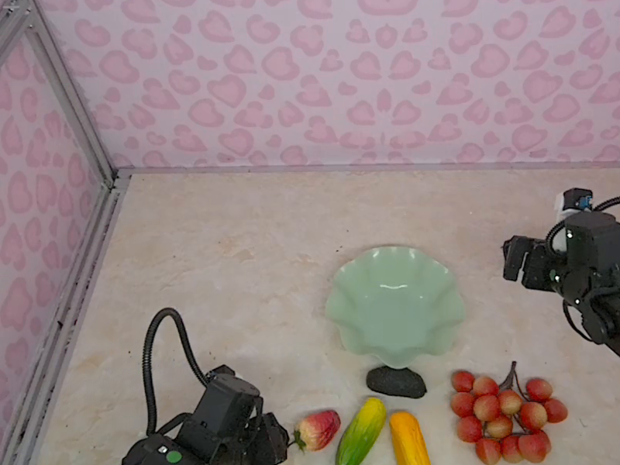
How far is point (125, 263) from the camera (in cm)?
108.7
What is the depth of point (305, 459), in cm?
84.0
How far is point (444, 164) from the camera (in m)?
1.265
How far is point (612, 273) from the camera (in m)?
0.673
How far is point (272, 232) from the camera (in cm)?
112.9
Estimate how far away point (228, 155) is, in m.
1.247
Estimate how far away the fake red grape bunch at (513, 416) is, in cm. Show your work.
Endpoints: (457, 420), (569, 412)
Actual size: about 17.0 cm
Size in the image = sqrt((569 - 457)^2 + (420 - 412)^2) = 112 px
Focal length: about 580 px
Distance from the camera = focal length * actual size / size in the image = 580 * 17.0 / 112 = 88.0 cm
